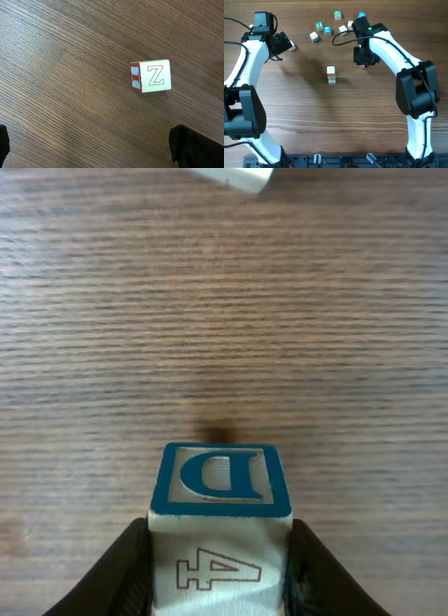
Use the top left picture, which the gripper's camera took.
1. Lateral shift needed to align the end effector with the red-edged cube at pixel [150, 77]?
5.6 centimeters to the right
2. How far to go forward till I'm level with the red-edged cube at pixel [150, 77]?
Around 7.5 centimeters
